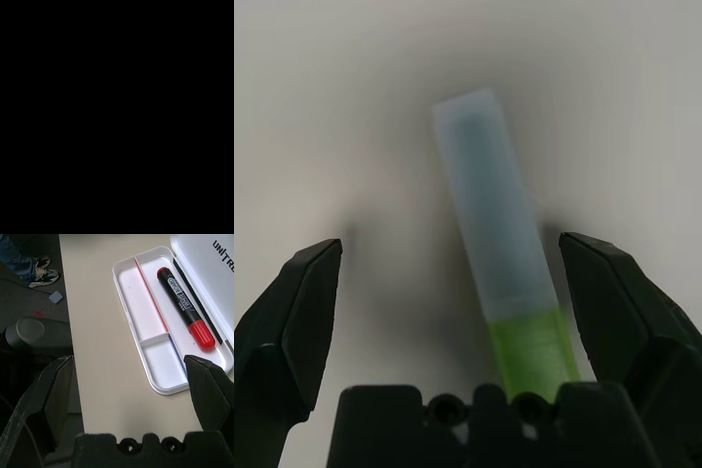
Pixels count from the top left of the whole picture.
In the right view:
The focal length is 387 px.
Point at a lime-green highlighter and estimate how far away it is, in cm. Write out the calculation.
Pixel: (502, 269)
Edges: (468, 259), (540, 239)
Apparent size = √((540 - 468)² + (259 - 239)²) = 75 px
True size ≈ 2.6 cm
Depth = focal length × true size / apparent size = 387 × 2.6 / 75 = 13.4 cm
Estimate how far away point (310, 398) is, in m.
0.091
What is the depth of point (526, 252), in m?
0.130
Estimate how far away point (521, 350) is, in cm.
12.9
